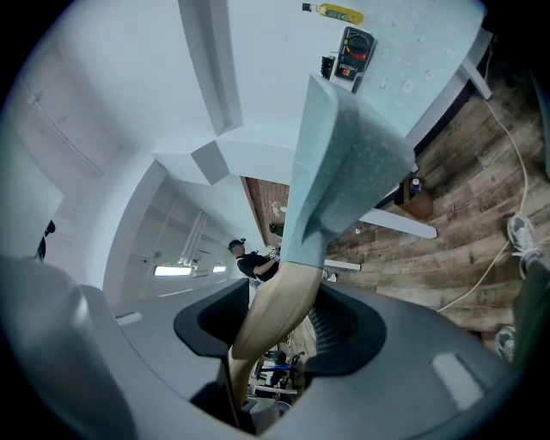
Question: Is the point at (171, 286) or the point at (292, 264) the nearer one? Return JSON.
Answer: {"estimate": "point at (292, 264)"}

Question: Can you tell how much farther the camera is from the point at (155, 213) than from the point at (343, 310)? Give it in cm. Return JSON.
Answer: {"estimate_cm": 155.2}

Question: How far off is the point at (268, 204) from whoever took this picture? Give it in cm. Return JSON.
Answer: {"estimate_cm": 187.3}

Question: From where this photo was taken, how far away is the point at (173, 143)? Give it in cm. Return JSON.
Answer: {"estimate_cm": 75.5}

